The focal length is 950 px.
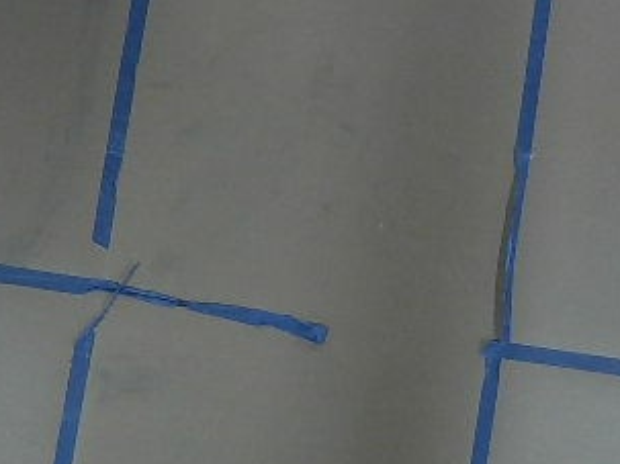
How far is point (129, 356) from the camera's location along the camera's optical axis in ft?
1.745

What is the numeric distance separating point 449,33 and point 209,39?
14.2cm

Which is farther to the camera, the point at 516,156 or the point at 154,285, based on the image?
the point at 516,156

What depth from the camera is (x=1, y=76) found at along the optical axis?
1.717ft

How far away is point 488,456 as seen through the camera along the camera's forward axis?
0.566 metres

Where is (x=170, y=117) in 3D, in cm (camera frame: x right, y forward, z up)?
(-7.9, 53.9, 6.5)

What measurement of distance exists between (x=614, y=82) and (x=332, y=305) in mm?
220

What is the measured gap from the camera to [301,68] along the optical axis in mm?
553

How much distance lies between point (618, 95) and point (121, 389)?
1.129 ft

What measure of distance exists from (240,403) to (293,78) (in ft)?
0.623

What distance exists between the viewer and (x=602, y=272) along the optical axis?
58.1 cm

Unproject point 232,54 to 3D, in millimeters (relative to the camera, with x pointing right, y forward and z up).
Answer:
(-45, 546, 103)

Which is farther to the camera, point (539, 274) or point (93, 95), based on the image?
point (539, 274)

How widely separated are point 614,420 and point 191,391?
10.04 inches

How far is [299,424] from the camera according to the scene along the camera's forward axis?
0.547 meters

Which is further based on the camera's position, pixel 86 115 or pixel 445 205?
pixel 445 205

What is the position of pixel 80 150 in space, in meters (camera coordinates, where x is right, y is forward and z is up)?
(-0.129, 0.530, 0.046)

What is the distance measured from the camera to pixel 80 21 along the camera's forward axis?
0.532 metres

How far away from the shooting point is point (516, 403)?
0.570 metres

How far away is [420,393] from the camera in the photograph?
0.560m

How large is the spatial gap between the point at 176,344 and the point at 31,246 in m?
0.098
